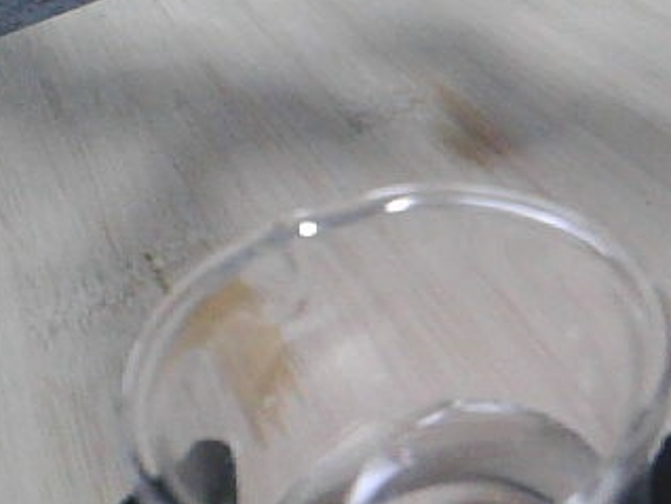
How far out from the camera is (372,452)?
0.431 feet

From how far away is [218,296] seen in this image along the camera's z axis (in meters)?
0.116

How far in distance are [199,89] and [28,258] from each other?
0.070 meters

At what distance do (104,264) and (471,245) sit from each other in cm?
11.3

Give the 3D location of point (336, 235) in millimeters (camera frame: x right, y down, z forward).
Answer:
(0, -2, 131)

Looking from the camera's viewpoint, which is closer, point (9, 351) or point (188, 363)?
point (188, 363)

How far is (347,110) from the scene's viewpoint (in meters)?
0.253

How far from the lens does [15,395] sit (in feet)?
0.678

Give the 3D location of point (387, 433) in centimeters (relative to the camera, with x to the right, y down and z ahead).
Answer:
(0.7, 2.3, 13.4)

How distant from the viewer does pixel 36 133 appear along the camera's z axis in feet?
0.956

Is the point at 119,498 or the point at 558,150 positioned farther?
the point at 558,150

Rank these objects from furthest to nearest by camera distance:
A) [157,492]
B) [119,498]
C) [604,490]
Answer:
[119,498], [604,490], [157,492]

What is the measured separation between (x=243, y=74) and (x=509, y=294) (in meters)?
0.159

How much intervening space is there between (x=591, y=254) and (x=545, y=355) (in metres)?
0.021

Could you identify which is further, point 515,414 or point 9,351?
point 9,351

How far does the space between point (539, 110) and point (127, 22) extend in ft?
0.526

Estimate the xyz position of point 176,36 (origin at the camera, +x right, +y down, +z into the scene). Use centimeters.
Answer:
(-4.7, -6.5, 31.8)

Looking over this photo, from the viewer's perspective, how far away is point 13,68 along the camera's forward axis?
32.9 cm

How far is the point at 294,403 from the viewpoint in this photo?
126mm

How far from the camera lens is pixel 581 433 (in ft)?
0.449

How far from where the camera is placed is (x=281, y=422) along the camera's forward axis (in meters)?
0.124

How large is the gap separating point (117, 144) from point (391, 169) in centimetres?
8.4

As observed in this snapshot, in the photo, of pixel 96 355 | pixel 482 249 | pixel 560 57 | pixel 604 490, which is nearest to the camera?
pixel 604 490
